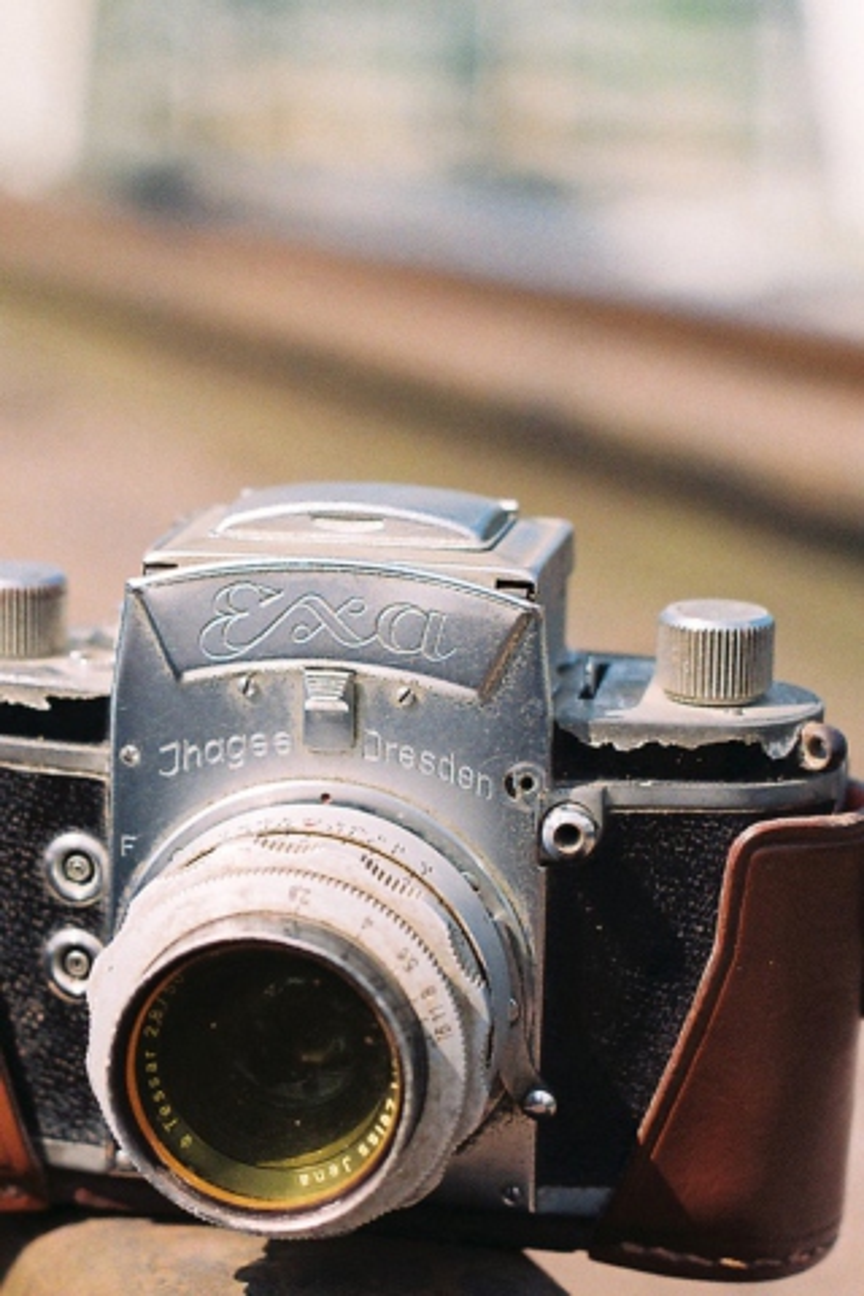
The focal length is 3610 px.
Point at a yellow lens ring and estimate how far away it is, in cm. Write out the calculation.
Location: (238, 1170)
Edge pixels: (128, 1070), (365, 1178)
Size in pixels = √((365 − 128)² + (1178 − 1070)²) = 260 px
Actual size ≈ 3.5 cm
Depth = focal length × actual size / size in pixels = 3610 × 3.5 / 260 = 48.6 cm
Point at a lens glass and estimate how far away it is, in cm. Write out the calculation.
Location: (263, 1078)
Edge pixels: (147, 1000), (382, 1156)
Size in pixels = √((382 − 147)² + (1156 − 1000)²) = 282 px
Actual size ≈ 3.9 cm
Depth = focal length × actual size / size in pixels = 3610 × 3.9 / 282 = 49.9 cm
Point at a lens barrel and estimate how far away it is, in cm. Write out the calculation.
Location: (301, 1024)
Edge pixels: (171, 1197), (425, 846)
Size in pixels = √((425 − 171)² + (1197 − 846)²) = 433 px
Actual size ≈ 5.9 cm
Depth = focal length × actual size / size in pixels = 3610 × 5.9 / 433 = 49.2 cm
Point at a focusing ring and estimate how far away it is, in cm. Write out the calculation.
Location: (349, 940)
Edge pixels: (144, 892), (479, 1119)
Size in pixels = √((479 − 144)² + (1119 − 892)²) = 405 px
Actual size ≈ 5.4 cm
Depth = focal length × actual size / size in pixels = 3610 × 5.4 / 405 = 48.1 cm
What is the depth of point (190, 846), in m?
0.505
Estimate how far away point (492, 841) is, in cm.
51.2
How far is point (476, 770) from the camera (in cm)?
50.9
